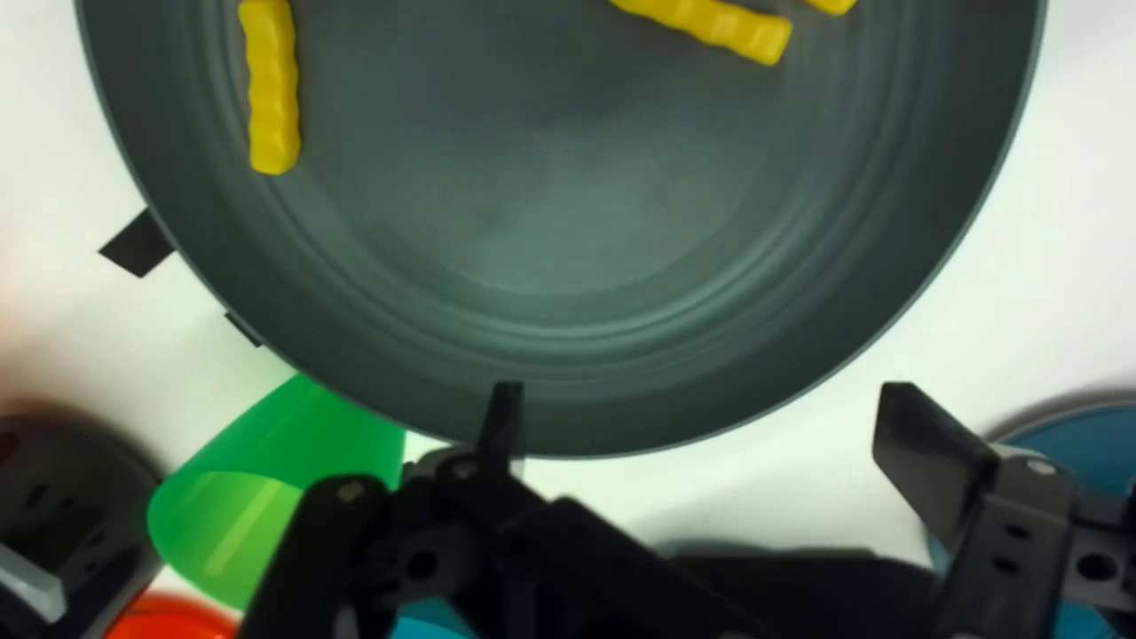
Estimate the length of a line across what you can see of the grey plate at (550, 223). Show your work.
Real size ~ 24.3 cm
Edge pixels: (162, 229), (967, 229)
Size in pixels = 967 - 162 = 805 px
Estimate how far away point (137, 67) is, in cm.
18.8
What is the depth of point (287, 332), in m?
0.234
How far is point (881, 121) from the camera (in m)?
0.197
